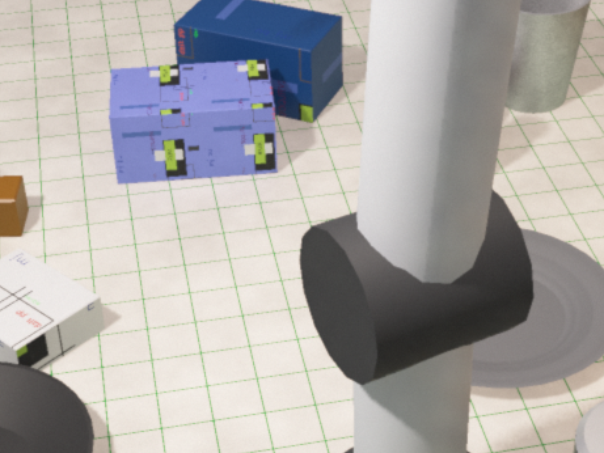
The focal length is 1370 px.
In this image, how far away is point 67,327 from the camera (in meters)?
0.91

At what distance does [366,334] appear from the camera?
0.63 m

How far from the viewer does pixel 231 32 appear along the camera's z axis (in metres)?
1.13

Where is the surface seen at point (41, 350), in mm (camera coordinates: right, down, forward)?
(-168, 80, 897)

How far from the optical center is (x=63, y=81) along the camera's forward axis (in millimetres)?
1207

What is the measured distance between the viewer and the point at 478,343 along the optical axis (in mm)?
908

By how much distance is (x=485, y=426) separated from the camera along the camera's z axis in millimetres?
851

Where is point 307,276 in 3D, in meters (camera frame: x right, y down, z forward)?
(0.003, 0.025, 0.679)

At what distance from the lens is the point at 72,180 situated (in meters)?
1.08

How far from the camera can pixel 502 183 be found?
1065 mm

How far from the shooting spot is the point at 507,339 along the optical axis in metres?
0.91
